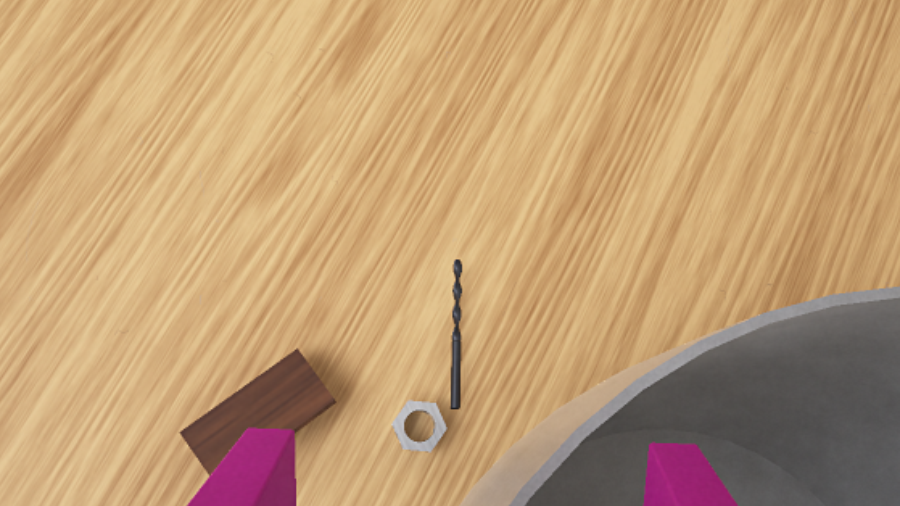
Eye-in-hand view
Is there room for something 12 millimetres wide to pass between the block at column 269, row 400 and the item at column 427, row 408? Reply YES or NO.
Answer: YES
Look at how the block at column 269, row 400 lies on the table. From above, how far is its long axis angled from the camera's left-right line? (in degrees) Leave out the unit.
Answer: 37
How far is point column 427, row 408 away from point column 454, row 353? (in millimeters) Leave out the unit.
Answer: 26
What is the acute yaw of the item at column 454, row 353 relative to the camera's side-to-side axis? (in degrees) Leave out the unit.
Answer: 89
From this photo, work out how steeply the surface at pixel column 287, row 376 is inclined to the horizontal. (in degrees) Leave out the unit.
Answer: 0
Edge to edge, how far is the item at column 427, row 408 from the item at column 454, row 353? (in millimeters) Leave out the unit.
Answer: 5
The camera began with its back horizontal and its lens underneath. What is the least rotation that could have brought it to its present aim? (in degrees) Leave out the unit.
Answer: 15
